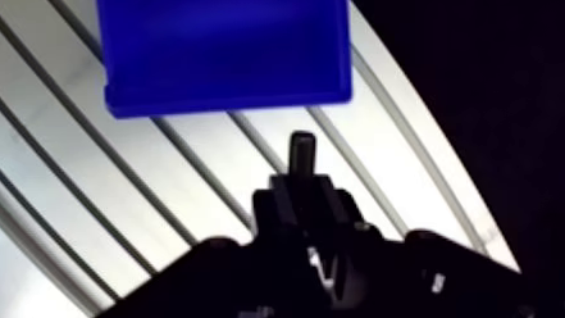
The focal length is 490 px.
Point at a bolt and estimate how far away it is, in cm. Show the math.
Location: (304, 148)
Edges: (302, 131), (302, 176)
Apparent size = 176 − 131 = 45 px
True size ≈ 1.7 cm
Depth = focal length × true size ÷ apparent size = 490 × 1.7 ÷ 45 = 18.5 cm
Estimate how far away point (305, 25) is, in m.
0.348
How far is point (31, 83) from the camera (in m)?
0.388
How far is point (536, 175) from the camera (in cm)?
131.4
